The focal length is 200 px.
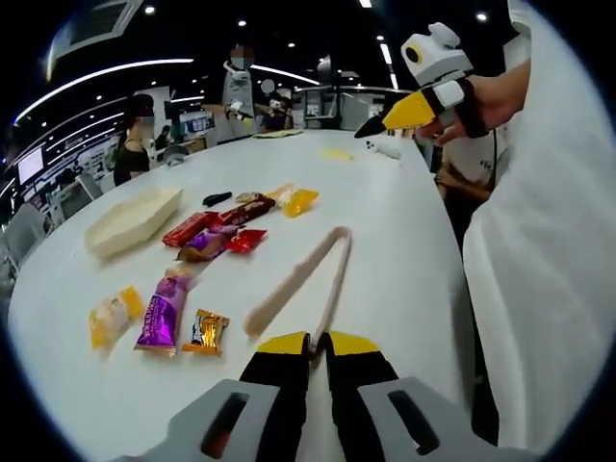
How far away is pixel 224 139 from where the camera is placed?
1.28m

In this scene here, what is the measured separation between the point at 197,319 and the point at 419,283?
7.05 inches

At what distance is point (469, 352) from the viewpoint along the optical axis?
94mm

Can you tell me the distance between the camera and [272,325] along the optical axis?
12.9 centimetres

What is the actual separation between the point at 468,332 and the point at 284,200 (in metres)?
0.26

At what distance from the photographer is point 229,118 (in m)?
1.15

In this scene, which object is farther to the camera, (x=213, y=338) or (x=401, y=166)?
(x=401, y=166)

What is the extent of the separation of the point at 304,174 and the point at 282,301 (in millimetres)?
324

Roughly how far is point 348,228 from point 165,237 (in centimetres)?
22.3

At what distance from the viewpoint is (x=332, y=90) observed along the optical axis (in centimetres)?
170.6

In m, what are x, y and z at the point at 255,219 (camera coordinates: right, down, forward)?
(-0.075, -0.021, 0.255)

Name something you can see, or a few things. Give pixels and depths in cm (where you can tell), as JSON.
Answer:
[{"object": "white table", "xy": [404, 250], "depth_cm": 19.7}, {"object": "red bar", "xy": [191, 228], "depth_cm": 22.0}, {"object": "cream tray", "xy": [130, 219]}, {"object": "gold candy", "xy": [207, 330], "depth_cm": 11.2}, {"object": "purple packet", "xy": [162, 310], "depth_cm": 11.1}]

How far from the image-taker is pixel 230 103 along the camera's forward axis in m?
1.18

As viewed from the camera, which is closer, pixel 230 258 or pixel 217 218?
pixel 230 258

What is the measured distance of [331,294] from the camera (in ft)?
0.50

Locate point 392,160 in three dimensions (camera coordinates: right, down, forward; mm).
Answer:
(241, -234, 563)

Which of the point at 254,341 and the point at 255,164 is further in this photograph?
the point at 255,164

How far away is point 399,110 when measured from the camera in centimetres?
12.9
